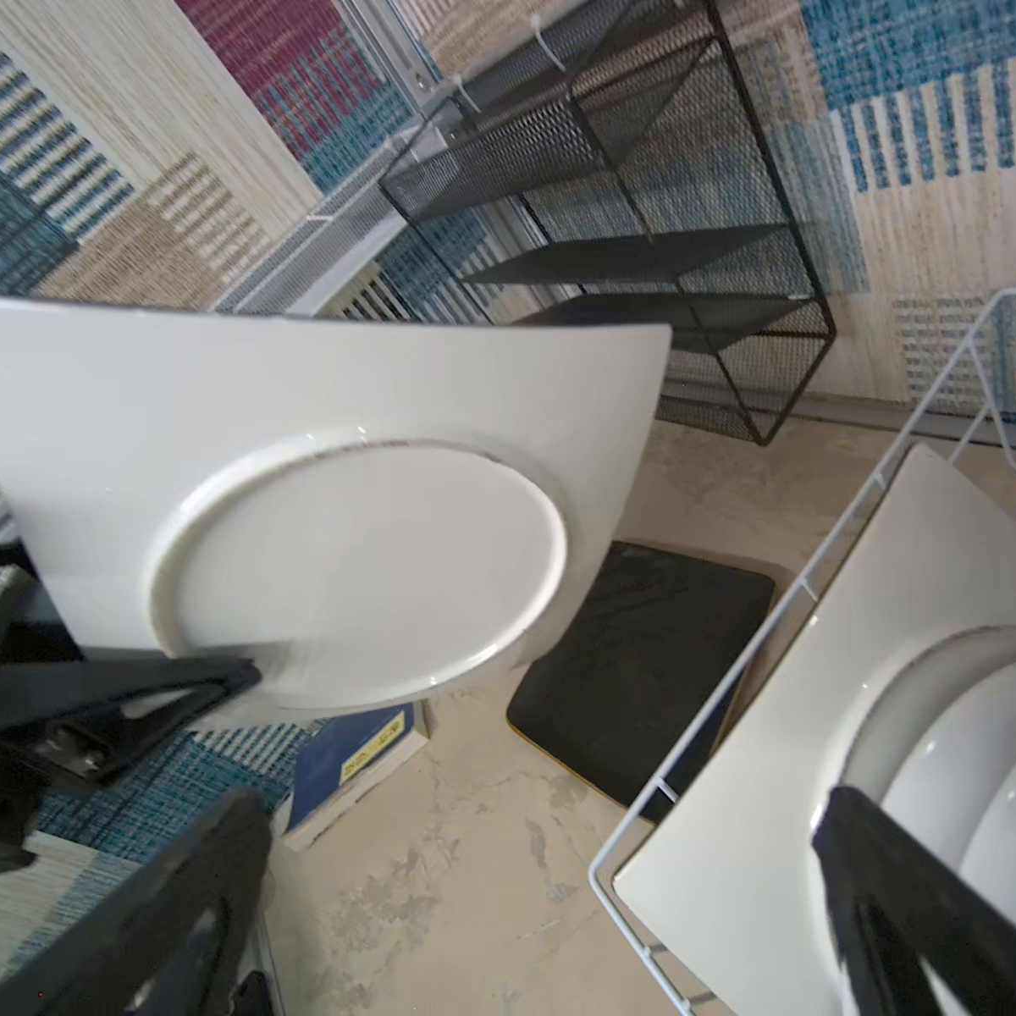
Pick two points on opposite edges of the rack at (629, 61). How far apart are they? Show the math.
Actual size ≈ 36.8 cm
Edges: (478, 72), (825, 298)
Apparent size = √((825 − 478)² + (298 − 72)²) = 414 px
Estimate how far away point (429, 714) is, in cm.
62.9
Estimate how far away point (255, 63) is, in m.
0.571
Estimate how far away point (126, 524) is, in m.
0.176
